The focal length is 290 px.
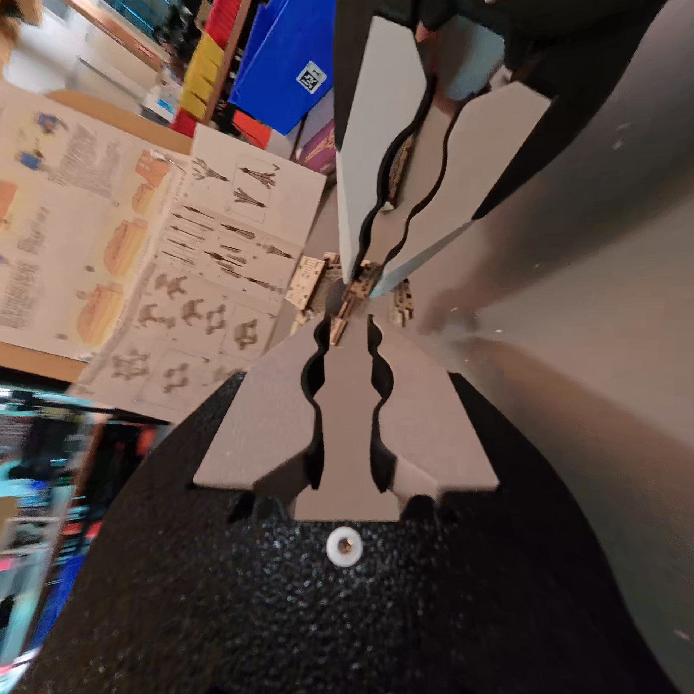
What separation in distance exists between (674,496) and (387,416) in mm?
117

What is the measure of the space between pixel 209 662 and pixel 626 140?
24.1 centimetres

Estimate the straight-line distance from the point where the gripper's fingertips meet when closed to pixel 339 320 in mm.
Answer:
118

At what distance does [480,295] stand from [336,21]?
143mm

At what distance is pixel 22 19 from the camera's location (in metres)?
4.812

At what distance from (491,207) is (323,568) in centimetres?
13.0

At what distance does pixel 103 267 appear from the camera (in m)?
0.355

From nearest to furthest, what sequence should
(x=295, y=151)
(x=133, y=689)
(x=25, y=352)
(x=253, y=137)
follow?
(x=133, y=689) → (x=25, y=352) → (x=295, y=151) → (x=253, y=137)

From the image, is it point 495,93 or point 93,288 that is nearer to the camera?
point 495,93

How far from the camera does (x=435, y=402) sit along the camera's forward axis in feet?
0.278

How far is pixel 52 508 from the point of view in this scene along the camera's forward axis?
1.460 meters

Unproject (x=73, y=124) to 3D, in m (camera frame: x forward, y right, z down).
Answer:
(0.352, -0.331, -0.268)

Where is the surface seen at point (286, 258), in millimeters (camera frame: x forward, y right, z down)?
(367, -76, -111)

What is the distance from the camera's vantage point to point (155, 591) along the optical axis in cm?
4.5

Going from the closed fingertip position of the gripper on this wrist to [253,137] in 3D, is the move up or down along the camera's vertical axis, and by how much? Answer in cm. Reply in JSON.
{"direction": "up", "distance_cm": 130.1}

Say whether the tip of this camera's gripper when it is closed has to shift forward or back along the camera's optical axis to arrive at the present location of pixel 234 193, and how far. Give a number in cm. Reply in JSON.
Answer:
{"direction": "forward", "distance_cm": 20.7}

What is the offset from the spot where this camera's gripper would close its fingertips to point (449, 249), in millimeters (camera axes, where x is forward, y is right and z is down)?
(56, 74, -55)

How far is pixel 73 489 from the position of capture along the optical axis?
1.325 meters

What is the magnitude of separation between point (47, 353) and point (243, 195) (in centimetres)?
29.6

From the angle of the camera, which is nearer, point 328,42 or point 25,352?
point 25,352

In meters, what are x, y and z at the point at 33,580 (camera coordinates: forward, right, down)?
(1.471, -1.586, 1.181)

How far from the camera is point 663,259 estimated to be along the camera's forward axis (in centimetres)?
12.5

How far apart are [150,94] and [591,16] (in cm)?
248.7

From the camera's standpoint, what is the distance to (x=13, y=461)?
201.4cm

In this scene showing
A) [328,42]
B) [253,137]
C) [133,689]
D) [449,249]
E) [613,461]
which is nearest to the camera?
[133,689]

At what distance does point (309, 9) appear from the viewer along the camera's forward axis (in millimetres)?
351

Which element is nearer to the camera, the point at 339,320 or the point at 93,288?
the point at 339,320
